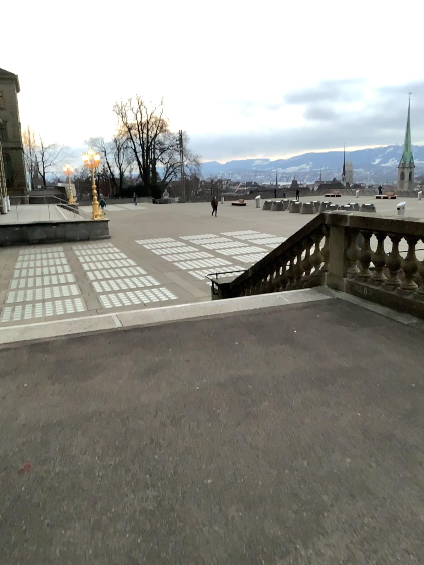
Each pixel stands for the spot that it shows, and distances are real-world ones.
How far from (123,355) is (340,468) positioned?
2404 mm

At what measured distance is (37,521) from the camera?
2242 mm

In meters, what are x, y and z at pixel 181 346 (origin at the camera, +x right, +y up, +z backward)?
(-0.30, -0.69, -4.62)

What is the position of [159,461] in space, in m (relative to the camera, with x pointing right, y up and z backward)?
(-0.30, -1.07, -2.70)

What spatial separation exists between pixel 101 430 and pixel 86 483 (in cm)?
56

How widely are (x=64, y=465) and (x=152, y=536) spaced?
820mm

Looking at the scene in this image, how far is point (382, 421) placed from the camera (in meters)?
3.06

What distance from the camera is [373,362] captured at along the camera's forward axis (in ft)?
13.3

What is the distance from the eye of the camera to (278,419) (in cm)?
313

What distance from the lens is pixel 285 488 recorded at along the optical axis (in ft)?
7.95

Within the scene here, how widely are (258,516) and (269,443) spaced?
644mm

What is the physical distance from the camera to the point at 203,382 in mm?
3783

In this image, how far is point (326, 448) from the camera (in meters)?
2.78

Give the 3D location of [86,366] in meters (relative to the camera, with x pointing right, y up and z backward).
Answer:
(-1.11, -0.80, -4.15)

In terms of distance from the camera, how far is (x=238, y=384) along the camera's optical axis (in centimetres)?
371

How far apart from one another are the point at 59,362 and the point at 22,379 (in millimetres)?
422

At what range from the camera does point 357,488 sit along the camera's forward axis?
7.90 feet
